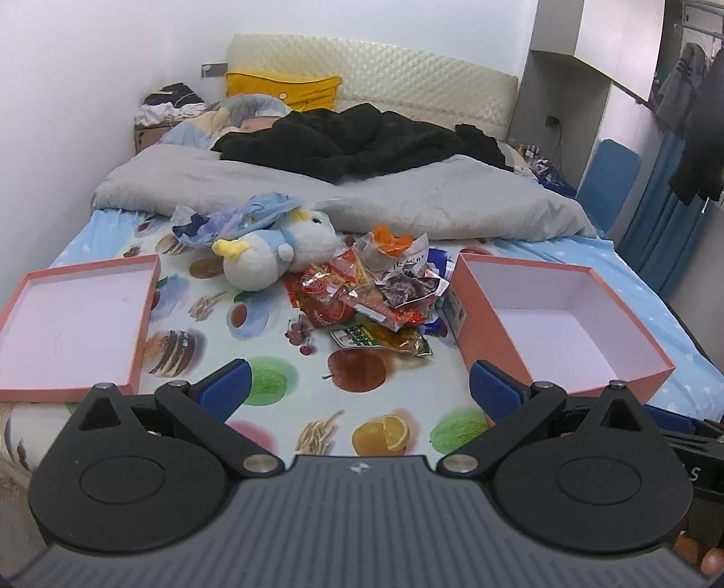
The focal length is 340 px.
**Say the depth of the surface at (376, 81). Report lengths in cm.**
172.8 cm

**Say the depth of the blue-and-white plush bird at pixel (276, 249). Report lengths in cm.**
53.7 cm

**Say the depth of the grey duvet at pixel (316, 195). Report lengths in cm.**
74.0 cm

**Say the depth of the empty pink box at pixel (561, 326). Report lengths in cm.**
61.4 cm

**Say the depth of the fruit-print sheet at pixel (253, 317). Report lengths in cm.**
52.3 cm

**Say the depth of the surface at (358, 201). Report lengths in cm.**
74.5 cm

